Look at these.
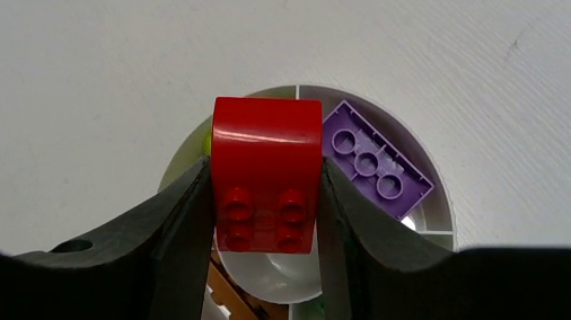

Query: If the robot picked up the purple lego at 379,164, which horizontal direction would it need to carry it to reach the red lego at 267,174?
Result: Left
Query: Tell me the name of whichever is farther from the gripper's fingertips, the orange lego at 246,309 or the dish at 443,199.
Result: The orange lego
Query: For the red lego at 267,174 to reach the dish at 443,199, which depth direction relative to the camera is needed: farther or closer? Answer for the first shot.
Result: Farther
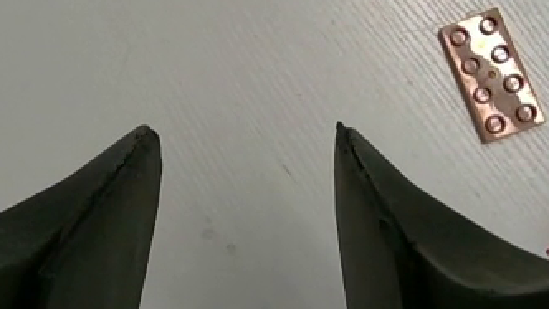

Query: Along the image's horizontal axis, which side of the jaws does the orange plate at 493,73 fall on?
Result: Right
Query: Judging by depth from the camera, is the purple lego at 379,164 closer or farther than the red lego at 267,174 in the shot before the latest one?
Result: Farther
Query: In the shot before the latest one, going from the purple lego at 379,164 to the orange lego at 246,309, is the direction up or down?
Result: Down
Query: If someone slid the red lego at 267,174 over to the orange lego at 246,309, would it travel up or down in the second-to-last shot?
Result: Down
